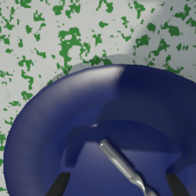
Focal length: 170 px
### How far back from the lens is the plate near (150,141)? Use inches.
~5.0 inches

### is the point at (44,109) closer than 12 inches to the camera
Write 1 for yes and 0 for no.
1

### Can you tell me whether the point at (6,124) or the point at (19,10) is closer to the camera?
the point at (19,10)

